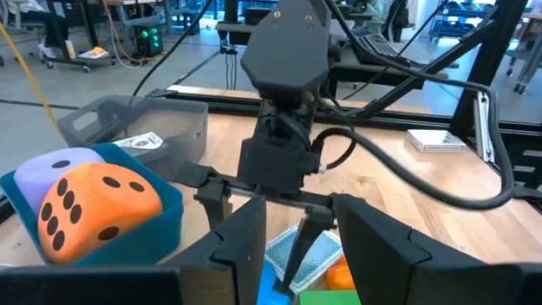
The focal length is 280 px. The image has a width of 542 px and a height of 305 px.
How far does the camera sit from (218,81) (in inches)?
140.52

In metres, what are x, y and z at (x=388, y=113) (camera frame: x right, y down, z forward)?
(0.284, -0.095, 0.671)

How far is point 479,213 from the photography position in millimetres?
400

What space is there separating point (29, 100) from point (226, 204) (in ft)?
11.69

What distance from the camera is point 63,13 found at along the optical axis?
3691 millimetres

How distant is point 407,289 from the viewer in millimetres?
60

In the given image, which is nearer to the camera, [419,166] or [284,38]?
[284,38]

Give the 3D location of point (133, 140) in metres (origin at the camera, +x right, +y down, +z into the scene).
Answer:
(-0.237, -0.020, 0.484)

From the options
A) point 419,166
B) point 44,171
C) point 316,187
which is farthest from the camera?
point 419,166

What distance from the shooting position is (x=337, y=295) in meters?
0.25

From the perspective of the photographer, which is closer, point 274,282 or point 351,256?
point 351,256

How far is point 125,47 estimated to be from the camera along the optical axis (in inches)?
165.30

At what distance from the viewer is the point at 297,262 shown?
0.818 feet

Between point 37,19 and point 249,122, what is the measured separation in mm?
4497

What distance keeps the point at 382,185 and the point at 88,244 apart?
39.8 centimetres

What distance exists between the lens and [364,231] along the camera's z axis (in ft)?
0.26

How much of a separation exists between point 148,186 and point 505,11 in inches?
26.06

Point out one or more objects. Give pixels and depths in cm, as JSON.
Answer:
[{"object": "orange die", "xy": [99, 208], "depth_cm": 23.9}]
